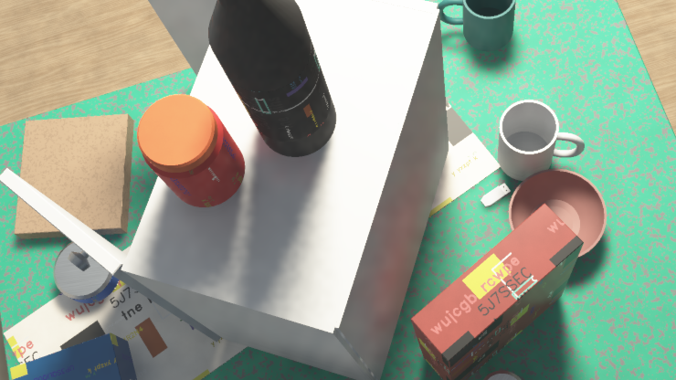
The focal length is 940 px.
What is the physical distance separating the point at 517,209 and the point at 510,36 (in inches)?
10.20

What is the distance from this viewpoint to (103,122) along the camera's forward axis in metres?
1.34

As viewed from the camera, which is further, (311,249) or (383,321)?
(383,321)

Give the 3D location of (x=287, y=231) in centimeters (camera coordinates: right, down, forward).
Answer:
(-4.7, 3.8, 87.2)

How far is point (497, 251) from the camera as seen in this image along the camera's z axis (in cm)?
96.7

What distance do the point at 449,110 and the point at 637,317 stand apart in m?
0.37

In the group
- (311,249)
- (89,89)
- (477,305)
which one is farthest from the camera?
(89,89)

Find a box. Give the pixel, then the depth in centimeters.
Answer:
(497, 297), 95.2 centimeters

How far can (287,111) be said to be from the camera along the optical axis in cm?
79.4

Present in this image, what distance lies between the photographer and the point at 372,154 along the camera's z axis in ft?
2.90

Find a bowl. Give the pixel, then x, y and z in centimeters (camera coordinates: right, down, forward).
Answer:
(564,201), at (29.8, 1.5, 123.8)

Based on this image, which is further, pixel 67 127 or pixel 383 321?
pixel 67 127

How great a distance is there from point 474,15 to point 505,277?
43.0cm

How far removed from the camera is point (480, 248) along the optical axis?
123.9cm

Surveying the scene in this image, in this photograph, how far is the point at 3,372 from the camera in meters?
1.51

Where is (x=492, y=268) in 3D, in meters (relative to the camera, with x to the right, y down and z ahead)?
(0.158, 0.080, 0.962)

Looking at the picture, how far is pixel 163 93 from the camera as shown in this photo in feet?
4.51

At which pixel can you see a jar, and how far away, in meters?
(191, 150), 0.791 meters

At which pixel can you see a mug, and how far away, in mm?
(485, 2), 1330 mm

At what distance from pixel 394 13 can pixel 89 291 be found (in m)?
0.59

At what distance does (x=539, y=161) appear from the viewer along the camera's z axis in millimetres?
1191
